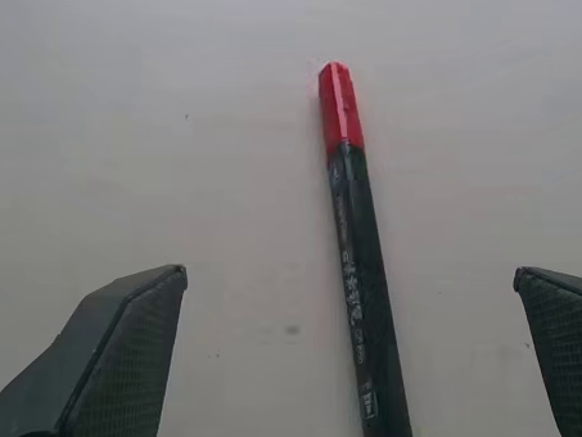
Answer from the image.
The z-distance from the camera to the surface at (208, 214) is 0.16 m.
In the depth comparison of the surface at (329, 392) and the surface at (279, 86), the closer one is the surface at (329, 392).
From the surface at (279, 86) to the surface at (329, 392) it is 0.11 m.
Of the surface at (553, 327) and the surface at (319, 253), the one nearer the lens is the surface at (553, 327).
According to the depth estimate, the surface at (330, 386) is 0.14 m from the camera.
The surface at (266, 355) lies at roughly 0.15 m from the camera.
